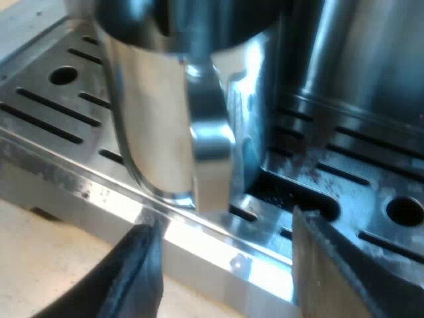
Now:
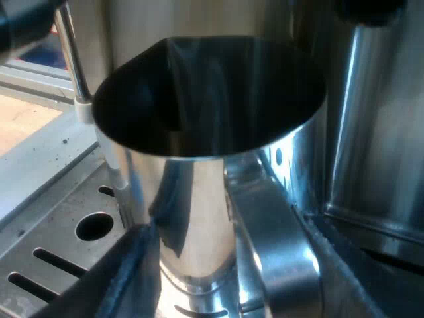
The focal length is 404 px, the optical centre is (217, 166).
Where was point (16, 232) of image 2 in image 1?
[0, 77]
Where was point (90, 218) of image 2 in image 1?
[60, 70]
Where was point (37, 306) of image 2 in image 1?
[20, 123]
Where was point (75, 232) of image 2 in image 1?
[47, 79]
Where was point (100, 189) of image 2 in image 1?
[68, 50]
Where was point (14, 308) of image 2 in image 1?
[0, 124]
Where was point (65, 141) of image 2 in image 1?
[39, 13]
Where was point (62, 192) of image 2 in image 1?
[37, 52]
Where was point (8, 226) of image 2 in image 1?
out of view
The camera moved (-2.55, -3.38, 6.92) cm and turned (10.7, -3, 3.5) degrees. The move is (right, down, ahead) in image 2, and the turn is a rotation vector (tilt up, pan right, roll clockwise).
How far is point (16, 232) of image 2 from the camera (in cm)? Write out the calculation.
Match in image 1: (0, 77)
Lens distortion: small
Corrected for the turn = (0, 77) rotated by (-10.7, 3, -3.5) degrees = (28, 167)
Disparity in y = 167 - 232 = -65 px
Pixels from centre = 167 - 166 = 1 px
Depth = (focal length * move down - pixels from centre * move ahead) / disparity = (404 * (-3.38) - 1 * 6.92) / (-65) = (-1365.52 - 6.92) / (-65) = -1372.44 / (-65) = 21.1 cm
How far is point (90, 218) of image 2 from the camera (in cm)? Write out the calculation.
Match in image 1: (60, 70)
Lens distortion: small
Corrected for the turn = (60, 70) rotated by (-10.7, 3, -3.5) degrees = (84, 157)
Disparity in y = 157 - 218 = -61 px
Pixels from centre = 157 - 166 = -9 px
Depth = (focal length * move down - pixels from centre * move ahead) / disparity = (404 * (-3.38) - (-9) * 6.92) / (-61) = (-1365.52 - (-62.28)) / (-61) = -1303.24 / (-61) = 21.4 cm
